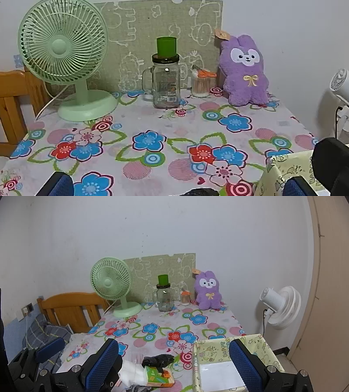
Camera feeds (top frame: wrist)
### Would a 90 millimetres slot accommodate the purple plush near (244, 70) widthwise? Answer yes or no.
no

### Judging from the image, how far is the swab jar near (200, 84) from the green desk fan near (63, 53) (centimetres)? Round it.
40 centimetres

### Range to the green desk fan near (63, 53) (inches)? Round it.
20 inches

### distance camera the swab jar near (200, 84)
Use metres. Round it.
0.74 metres

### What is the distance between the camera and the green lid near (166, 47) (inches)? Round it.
25 inches

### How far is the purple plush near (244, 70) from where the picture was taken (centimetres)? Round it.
69 centimetres

